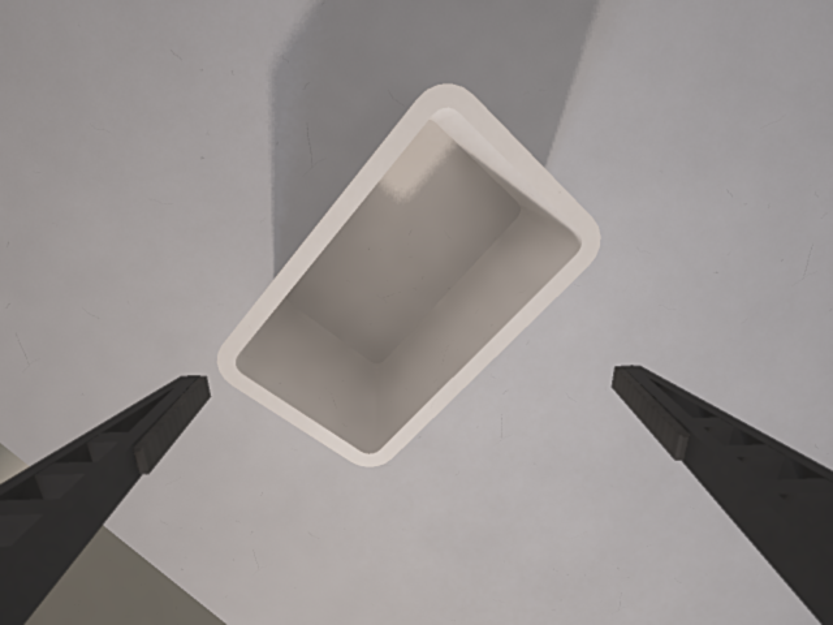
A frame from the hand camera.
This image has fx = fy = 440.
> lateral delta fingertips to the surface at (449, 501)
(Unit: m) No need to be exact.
Right: 0.02 m.
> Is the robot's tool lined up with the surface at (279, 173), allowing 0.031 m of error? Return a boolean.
False
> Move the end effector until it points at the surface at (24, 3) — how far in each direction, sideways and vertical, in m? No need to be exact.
Left: 0.14 m and up: 0.10 m.
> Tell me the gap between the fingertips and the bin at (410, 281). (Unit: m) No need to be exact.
0.11 m.
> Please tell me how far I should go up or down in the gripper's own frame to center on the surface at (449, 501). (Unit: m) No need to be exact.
Down: 0.15 m.
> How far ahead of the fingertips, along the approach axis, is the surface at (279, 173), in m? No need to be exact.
0.11 m.
